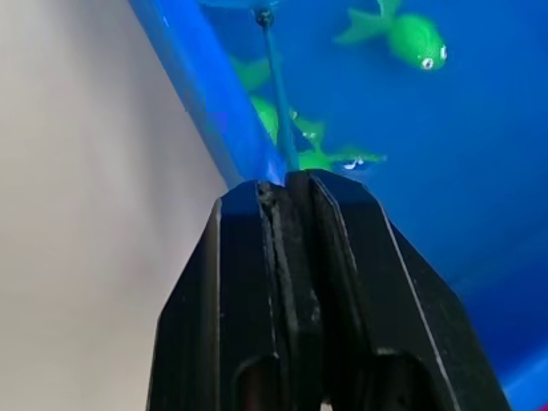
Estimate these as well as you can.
Q: What depth does the camera see the spot at [59, 232] at in inches?
A: 7.0 in
Q: Give the depth of the spot at [92, 181] relative to the camera. Give it in inches.
A: 7.2 in
Q: Estimate how far from the lens the spot at [318, 140] is. Give it in inches.
A: 6.9 in
Q: quick check: the spot at [9, 362] or the spot at [301, 317] closer to cam?
A: the spot at [301, 317]
Q: Measure how far the spot at [318, 140] and the spot at [59, 232] are from each other. Give it in inches.
A: 3.7 in
Q: Of the spot at [150, 182] and the spot at [458, 323], which one is farther from the camera?
A: the spot at [150, 182]
